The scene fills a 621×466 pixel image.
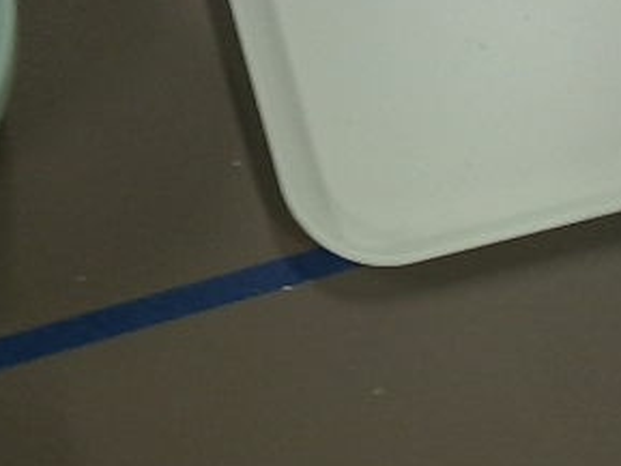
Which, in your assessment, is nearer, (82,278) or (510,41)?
(82,278)

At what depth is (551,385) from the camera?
0.329m

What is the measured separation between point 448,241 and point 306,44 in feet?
0.275

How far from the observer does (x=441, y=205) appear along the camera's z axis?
1.107 ft

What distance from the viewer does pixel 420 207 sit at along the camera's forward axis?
33.7 cm

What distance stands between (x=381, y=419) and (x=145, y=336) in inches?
3.25

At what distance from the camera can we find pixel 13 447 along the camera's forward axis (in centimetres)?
31.7

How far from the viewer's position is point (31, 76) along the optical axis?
13.58 inches

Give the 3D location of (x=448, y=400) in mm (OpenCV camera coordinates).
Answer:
(46, 56, 326)

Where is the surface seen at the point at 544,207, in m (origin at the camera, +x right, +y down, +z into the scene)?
(0.079, -0.009, 0.339)

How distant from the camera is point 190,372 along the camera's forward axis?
0.325 m

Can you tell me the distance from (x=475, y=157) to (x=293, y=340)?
8.8 centimetres

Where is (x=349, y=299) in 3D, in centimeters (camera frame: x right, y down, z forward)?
(1.3, 2.2, 33.2)

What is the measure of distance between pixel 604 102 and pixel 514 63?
0.111 feet

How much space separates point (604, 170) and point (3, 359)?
8.30 inches

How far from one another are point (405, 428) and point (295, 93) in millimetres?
118

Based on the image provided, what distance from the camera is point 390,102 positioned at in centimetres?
34.5

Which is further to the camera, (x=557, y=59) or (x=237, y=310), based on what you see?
(x=557, y=59)

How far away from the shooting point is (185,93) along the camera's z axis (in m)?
0.345

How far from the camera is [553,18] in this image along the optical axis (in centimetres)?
35.5
